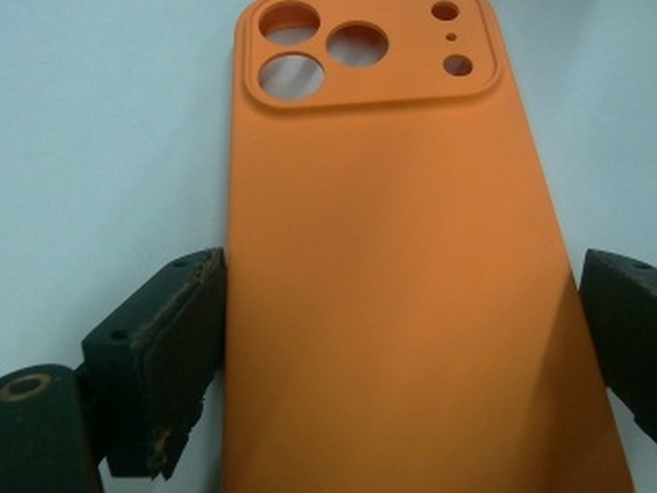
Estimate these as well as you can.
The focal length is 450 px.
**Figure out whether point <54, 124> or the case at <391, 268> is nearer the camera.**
case at <391, 268>

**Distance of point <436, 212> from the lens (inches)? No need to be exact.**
3

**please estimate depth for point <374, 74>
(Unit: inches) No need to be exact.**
4

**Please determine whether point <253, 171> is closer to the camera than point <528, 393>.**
No.

